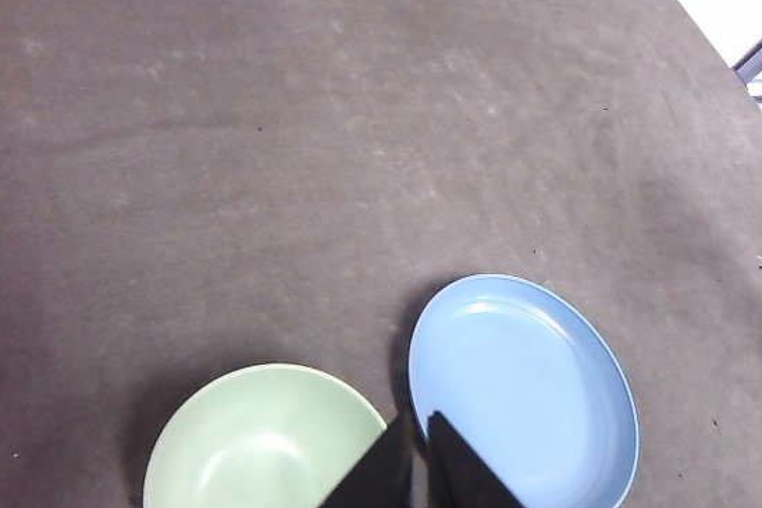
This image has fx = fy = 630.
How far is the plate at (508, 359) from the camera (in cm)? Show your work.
Actual span ≈ 20.0 cm
Edges: (423, 312), (633, 472)
Apparent span = √((633 − 423)² + (472 − 312)²) = 264 px
Depth = focal length × actual span ÷ apparent span = 630 × 20.0 ÷ 264 = 47.7 cm
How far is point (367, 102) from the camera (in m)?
0.597
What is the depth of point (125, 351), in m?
0.384
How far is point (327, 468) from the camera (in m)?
0.391
